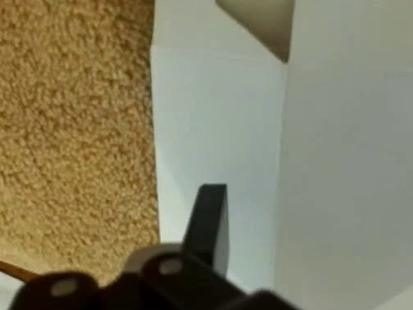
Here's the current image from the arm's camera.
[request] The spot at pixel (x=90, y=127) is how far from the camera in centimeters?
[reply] about 19.1 cm
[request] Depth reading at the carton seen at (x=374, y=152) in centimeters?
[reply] about 16.1 cm
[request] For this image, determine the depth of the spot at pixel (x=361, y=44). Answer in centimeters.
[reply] about 15.2 cm
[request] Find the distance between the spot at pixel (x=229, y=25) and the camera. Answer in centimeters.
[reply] about 16.0 cm
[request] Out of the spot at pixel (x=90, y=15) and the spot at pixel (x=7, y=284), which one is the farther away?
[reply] the spot at pixel (x=7, y=284)
